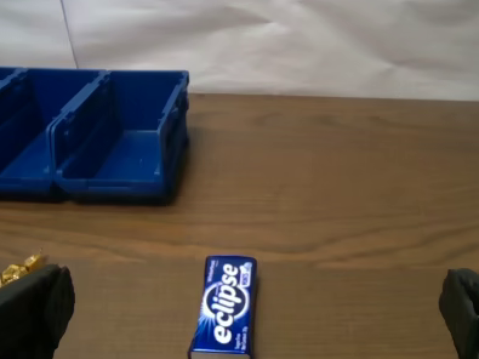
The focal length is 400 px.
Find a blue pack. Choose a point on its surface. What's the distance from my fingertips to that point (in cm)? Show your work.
Where the fingertips would meet: at (262, 269), depth ≈ 9.9 cm
Blue pack: at (223, 331), depth ≈ 23.9 cm
Forward = object depth - fingertip depth = 23.9 - 9.9 = 14.0 cm
Right of the fingertips ≈ -2.3 cm
Down from the fingertips ≈ 8.1 cm
Straight-line distance = √(forward² + right² + down²) = √(14.0² + (-2.3)² + 8.1²) = 16.3 cm
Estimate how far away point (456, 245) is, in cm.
34.5
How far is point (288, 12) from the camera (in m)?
0.541
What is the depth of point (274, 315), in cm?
27.8
